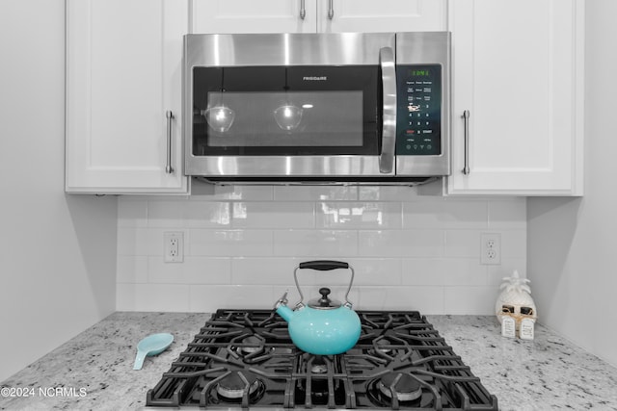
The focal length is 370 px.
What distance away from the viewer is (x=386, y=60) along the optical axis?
3.53ft

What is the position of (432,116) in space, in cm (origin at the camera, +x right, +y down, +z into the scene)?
(37, -26, 110)

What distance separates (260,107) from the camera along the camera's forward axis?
1113 millimetres

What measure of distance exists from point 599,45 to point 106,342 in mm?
1764

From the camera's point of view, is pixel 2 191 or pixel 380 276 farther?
pixel 380 276

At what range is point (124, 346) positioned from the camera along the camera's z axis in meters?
1.15

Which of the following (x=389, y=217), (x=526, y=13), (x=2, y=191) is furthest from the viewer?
(x=389, y=217)

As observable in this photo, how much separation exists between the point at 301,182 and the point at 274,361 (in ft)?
1.98

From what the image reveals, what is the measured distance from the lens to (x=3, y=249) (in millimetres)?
951

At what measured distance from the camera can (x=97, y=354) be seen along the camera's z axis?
3.57ft

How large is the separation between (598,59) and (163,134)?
1.33 metres

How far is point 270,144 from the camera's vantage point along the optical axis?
3.64 ft

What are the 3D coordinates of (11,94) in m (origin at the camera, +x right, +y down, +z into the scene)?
(-0.80, -0.30, 0.99)

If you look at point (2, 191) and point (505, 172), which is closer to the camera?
point (2, 191)

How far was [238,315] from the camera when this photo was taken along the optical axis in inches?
54.1

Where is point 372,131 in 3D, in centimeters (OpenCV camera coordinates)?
(19, -22, 109)

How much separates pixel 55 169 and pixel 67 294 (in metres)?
0.40

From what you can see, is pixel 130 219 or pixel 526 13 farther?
pixel 130 219

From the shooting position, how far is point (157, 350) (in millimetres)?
1070

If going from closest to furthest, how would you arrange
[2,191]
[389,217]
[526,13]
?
[2,191], [526,13], [389,217]

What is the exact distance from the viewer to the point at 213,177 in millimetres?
1211

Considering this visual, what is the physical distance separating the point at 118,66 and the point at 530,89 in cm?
128

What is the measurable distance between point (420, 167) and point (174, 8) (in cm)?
90
